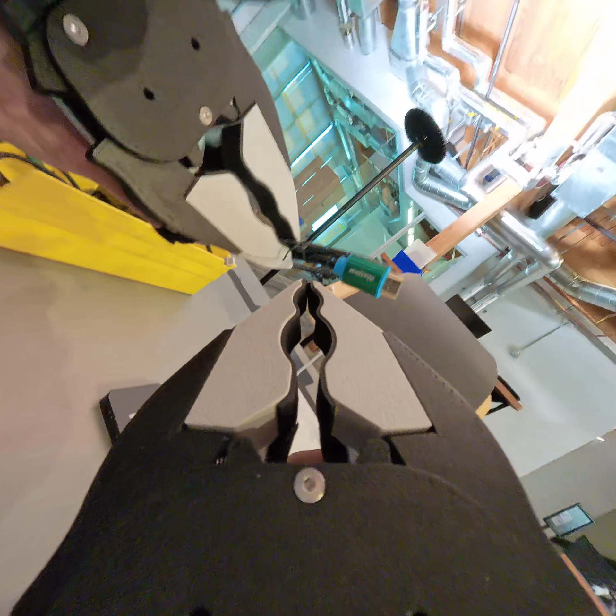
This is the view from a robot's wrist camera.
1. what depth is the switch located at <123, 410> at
0.244 m
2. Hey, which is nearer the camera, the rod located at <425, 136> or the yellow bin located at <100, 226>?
the yellow bin
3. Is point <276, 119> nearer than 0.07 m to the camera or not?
nope
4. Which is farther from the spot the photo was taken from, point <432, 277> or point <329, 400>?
point <432, 277>
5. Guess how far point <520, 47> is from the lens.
2.451 m
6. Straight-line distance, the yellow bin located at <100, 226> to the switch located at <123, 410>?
0.204 m
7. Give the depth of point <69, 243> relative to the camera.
0.294 m
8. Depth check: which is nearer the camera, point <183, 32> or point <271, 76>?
point <183, 32>
